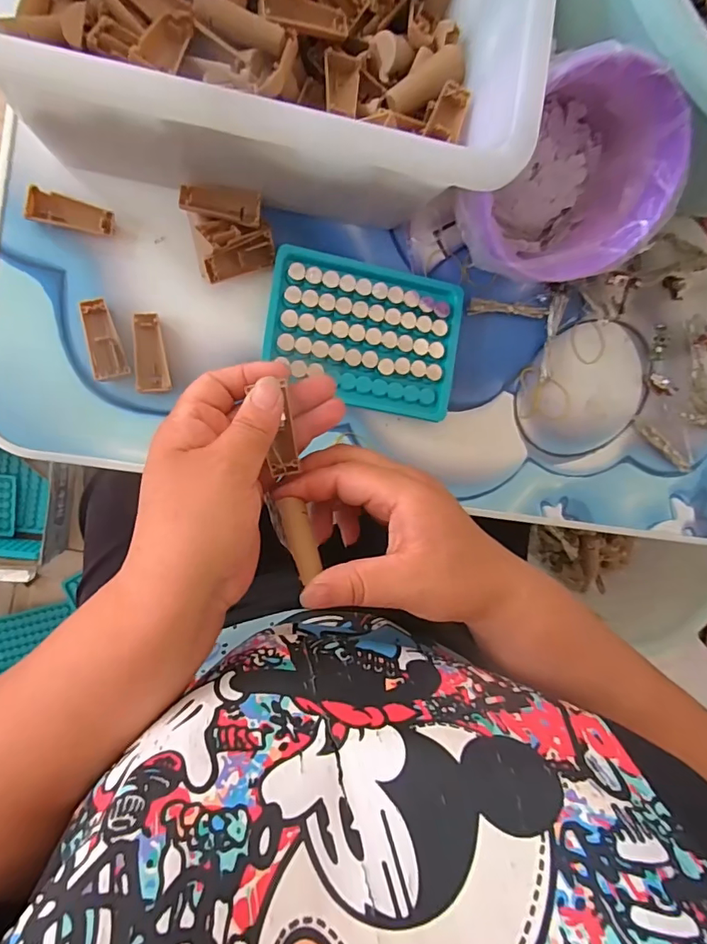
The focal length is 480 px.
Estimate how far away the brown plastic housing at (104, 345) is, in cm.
30.7
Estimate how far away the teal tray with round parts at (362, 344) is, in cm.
33.2
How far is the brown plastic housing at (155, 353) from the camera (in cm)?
31.2
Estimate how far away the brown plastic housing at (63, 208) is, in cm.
30.4
